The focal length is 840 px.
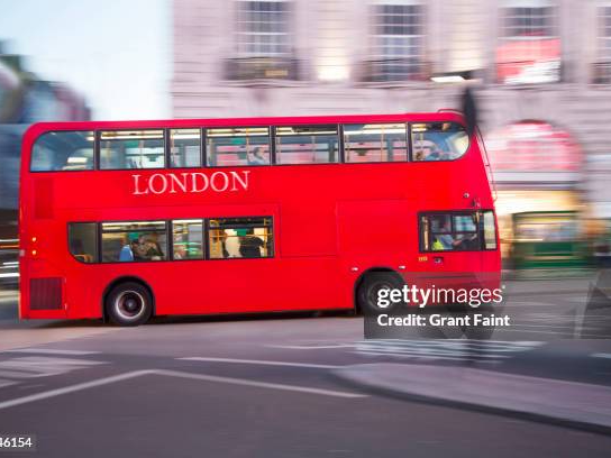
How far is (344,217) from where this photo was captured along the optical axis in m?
14.4

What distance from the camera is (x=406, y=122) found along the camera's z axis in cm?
1441

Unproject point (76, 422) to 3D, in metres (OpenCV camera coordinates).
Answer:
(-1.64, 1.39, 5.97)

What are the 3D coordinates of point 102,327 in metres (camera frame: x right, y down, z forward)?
(-3.45, 1.67, 14.22)

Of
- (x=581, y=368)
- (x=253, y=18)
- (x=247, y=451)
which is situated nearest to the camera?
(x=247, y=451)

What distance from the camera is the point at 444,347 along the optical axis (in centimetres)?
986

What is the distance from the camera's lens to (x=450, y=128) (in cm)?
1446

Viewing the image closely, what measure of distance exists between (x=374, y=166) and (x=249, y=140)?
7.17ft

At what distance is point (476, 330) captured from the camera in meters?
11.8

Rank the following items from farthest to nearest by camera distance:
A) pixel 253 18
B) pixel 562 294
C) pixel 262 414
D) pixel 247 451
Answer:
pixel 253 18 → pixel 562 294 → pixel 262 414 → pixel 247 451

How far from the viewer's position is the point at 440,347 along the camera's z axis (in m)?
9.86

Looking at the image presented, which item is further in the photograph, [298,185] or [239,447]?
[298,185]

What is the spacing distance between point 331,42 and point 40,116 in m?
14.3

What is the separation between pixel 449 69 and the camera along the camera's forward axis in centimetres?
2427

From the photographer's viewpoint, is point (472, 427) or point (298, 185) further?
point (298, 185)

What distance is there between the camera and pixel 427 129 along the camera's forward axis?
14.4m

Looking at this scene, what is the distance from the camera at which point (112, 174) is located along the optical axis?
14.1 metres

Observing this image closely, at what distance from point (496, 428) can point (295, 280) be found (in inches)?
344

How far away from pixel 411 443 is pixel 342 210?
930cm

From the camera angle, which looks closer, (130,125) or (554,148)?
(130,125)

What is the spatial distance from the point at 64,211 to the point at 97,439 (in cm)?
917

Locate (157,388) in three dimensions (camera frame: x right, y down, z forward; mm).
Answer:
(-1300, 1408, 7350)

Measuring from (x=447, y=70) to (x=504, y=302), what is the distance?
31.1ft
